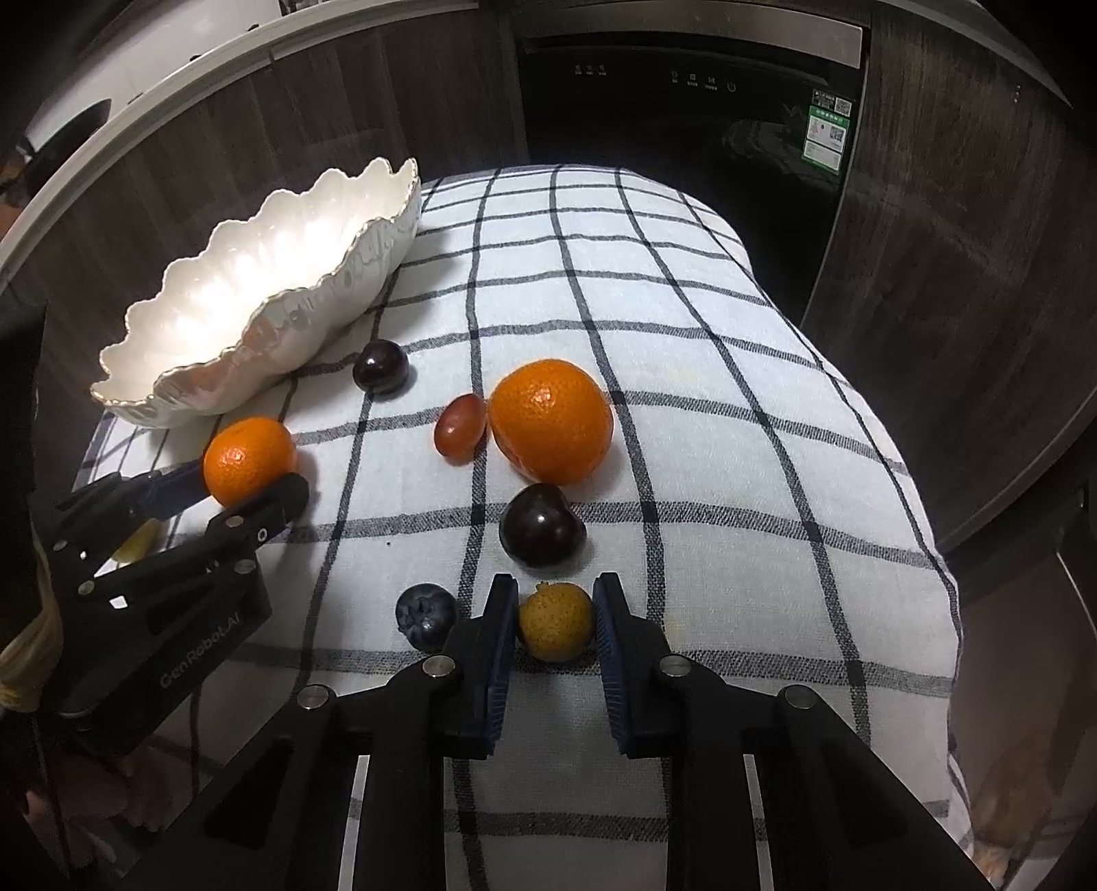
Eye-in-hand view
Operator: Teleop here, how wide is the red grape at <461, 425> so I can set the jaws?
Robot: About 0.7 in across.
Operator: real length of the red grape at <461, 425>?
Robot: Roughly 1.1 in at its longest.
Operator: Between the blueberry at <426, 615> and the red grape at <461, 425>, which is further from where the shot was taken?
Robot: The red grape is further away.
Operator: Need depth of the small speckled yellow-orange kumquat at <555, 620> from the camera.
Robot: 4.2 in.
